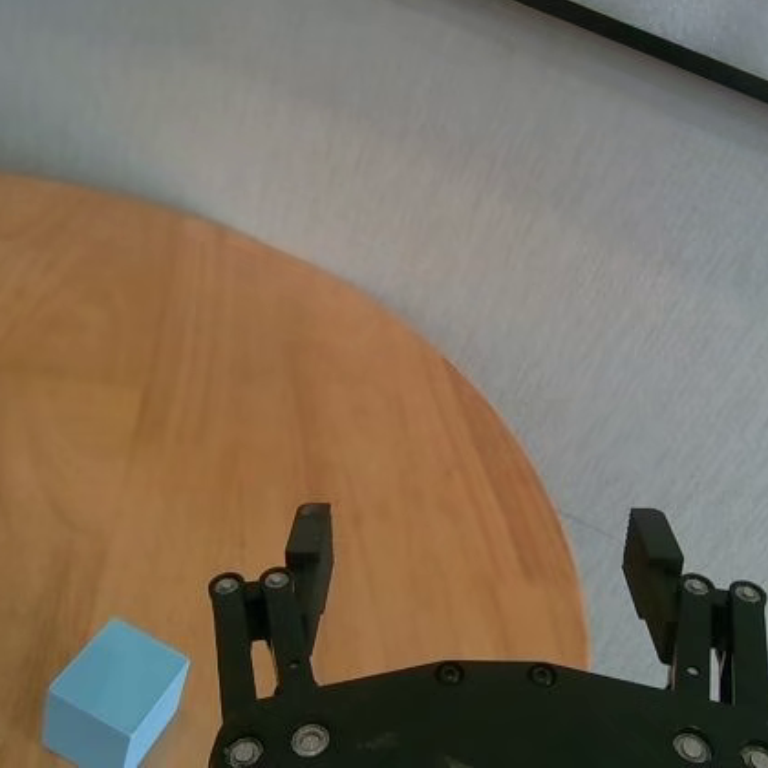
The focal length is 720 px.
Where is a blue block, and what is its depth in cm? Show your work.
Pixel: (114, 699)
Edges: (63, 671), (163, 728)
Size in the image = √((163 − 63)² + (728 − 671)²) = 115 px
Actual size ≈ 3.7 cm
Depth = focal length × actual size / size in the image = 720 × 3.7 / 115 = 23.2 cm
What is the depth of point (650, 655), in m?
0.647
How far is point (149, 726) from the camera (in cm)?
22.3
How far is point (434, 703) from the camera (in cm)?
10.3
